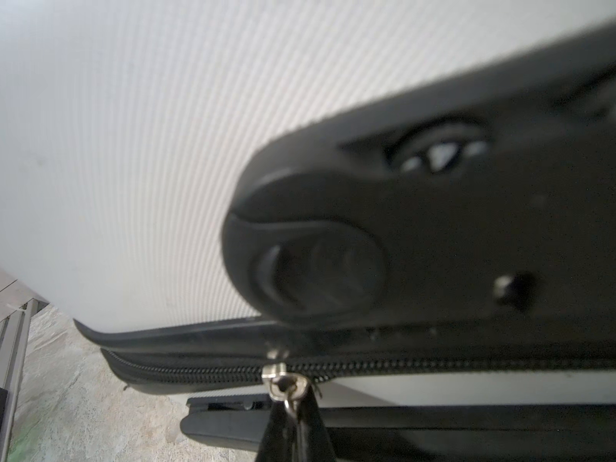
Pixel (74,286) has a depth from the camera of 80 mm.
Pixel (170,70) has a depth from the camera of 46 mm.
Pixel (55,227) has a depth from the camera of 64 mm.
Pixel (221,250) has a depth from the camera of 59 mm.
Pixel (194,240) has a depth from the camera of 61 mm.
Pixel (305,367) has a depth from the camera of 82 mm.
The Euclidean distance from pixel (55,227) to pixel (221,250) measures 47 mm.
